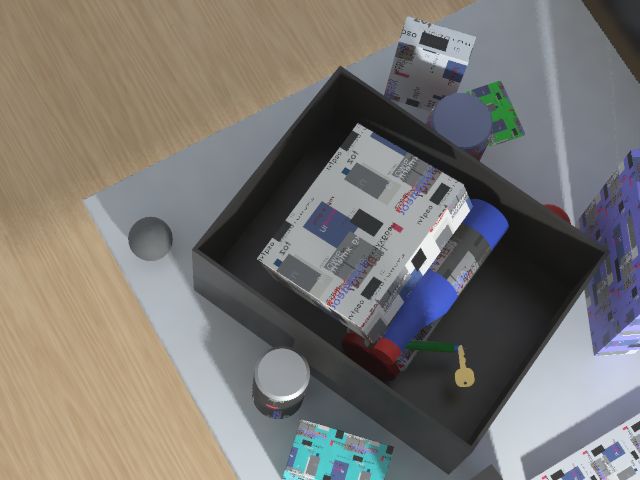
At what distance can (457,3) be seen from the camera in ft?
9.635

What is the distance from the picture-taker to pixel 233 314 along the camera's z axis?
5.801 feet

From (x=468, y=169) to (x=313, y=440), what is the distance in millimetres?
383

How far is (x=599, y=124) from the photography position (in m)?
1.910

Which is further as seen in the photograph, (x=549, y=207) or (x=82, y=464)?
(x=82, y=464)

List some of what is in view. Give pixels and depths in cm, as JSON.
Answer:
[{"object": "ball", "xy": [150, 238], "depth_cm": 175.5}, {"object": "card", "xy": [500, 112], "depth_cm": 190.4}]

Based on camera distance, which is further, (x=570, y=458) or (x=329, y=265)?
(x=570, y=458)

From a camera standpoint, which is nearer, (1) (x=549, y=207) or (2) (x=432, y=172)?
(2) (x=432, y=172)

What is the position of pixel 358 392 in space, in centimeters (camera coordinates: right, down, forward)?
(4.7, 18.5, 169.0)

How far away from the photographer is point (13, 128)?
2778 millimetres

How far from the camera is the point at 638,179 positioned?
1596mm

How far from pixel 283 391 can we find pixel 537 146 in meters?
0.522

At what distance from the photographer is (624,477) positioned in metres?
1.741

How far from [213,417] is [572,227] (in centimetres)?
50.2

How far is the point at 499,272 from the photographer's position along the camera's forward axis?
1829 millimetres

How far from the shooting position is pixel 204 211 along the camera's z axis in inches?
72.04

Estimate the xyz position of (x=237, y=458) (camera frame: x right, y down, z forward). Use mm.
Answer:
(-102, 271, 1732)

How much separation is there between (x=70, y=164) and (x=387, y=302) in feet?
4.254
